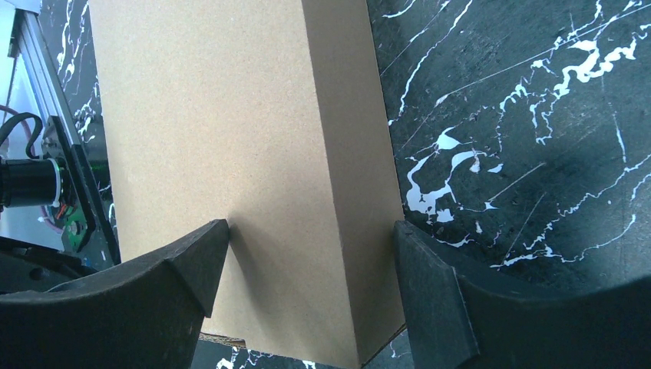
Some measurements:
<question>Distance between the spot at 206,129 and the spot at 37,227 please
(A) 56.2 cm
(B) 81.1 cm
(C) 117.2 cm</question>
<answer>A</answer>
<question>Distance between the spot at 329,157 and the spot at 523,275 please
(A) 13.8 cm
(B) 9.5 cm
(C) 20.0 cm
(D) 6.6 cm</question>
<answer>B</answer>
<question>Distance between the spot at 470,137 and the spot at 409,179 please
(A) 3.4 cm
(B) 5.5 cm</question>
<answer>A</answer>
